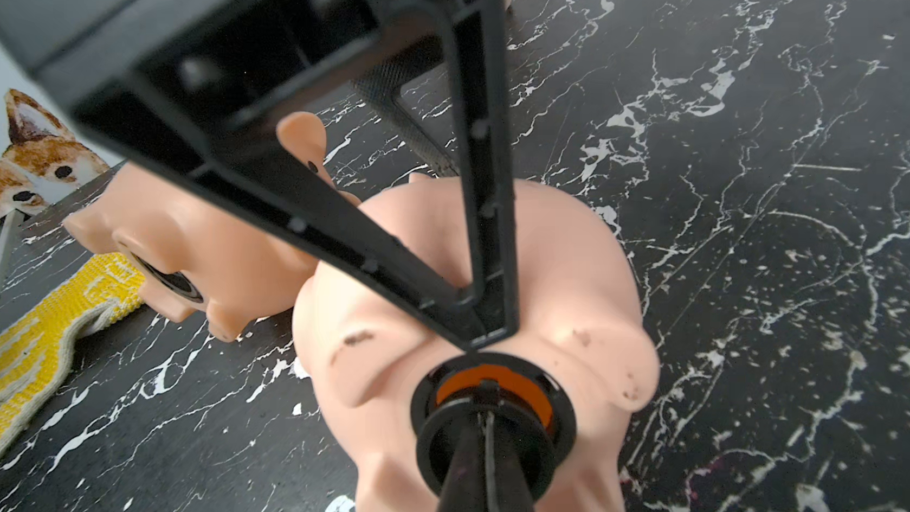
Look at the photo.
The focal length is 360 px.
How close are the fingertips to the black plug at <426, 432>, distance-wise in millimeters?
20

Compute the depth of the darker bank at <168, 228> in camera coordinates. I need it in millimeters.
166

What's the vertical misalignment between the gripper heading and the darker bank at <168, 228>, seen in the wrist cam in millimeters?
up by 13

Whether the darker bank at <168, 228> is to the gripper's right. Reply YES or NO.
NO.

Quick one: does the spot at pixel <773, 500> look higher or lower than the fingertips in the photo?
Lower.

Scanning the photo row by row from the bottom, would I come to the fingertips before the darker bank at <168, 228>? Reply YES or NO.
YES.

